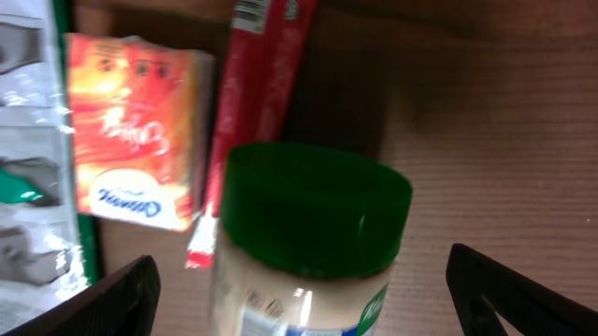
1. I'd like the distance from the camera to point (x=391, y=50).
5.0in
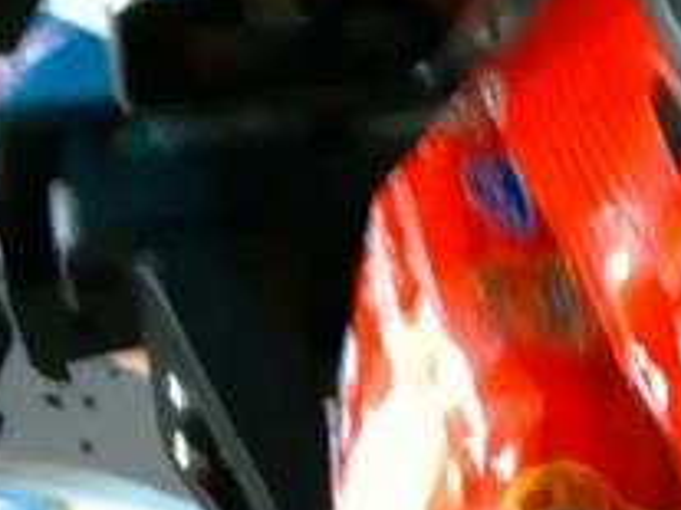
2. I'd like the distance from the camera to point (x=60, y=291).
7.1in
